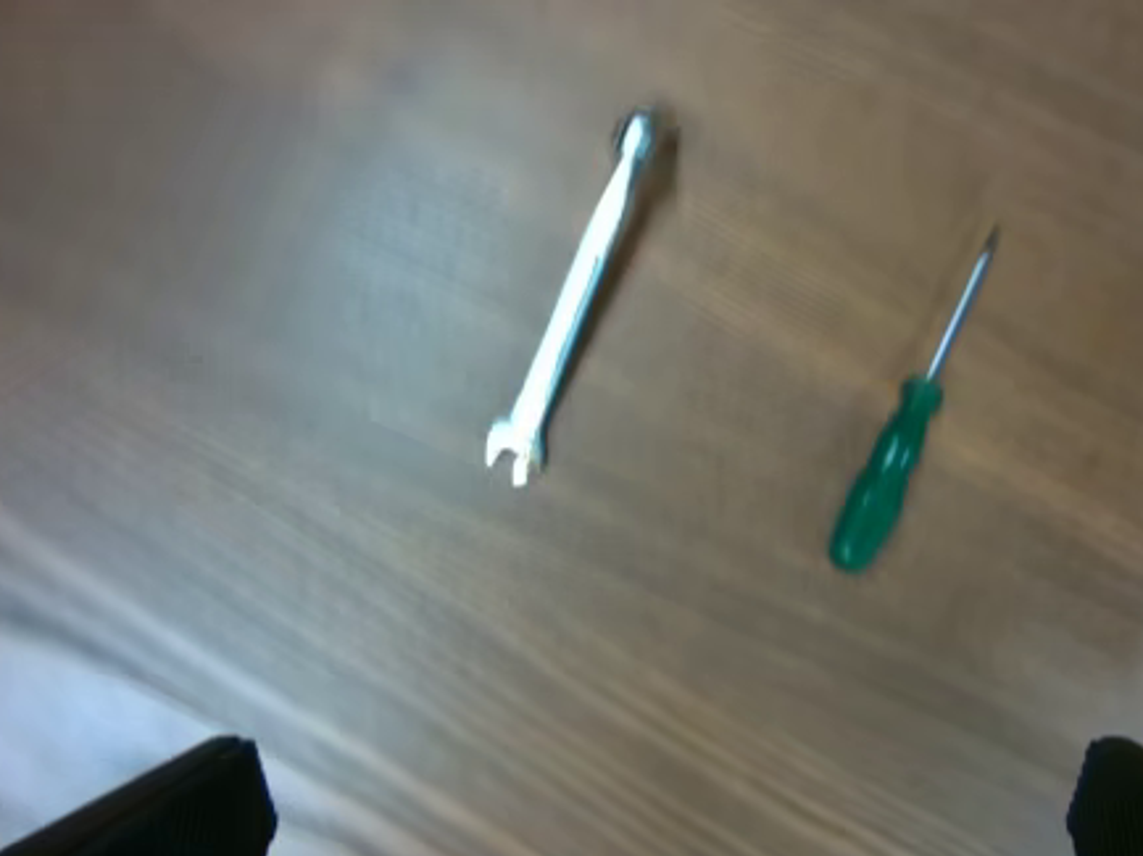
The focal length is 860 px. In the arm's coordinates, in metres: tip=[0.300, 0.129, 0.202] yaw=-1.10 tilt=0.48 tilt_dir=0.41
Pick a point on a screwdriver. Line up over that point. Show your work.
Screwdriver: at (867, 522)
Where the gripper would land: (656, 581)
Error right in the picture ≈ 0.073 m
Error up in the picture ≈ 0.022 m
Picture right, in the arm's axes = (cos(yaw), sin(yaw)) = (cos(-1.10), sin(-1.10)) = (0.454, -0.891)
Picture up, in the arm's axes = (-sin(yaw), cos(yaw)) = (0.891, 0.454)
Move = error right * picture right + error up * picture up = 0.073 * (0.454, -0.891) + 0.022 * (0.891, 0.454) = (0.053, -0.055) m
New position = tip + move = (0.300, 0.129) + (0.053, -0.055) = (0.353, 0.074) m
Length of the move = sqrt(0.053^2 + (-0.055)^2) = 0.076 m
Lined up already (within 0.02 m)? 0.076 >= 0.02, so no
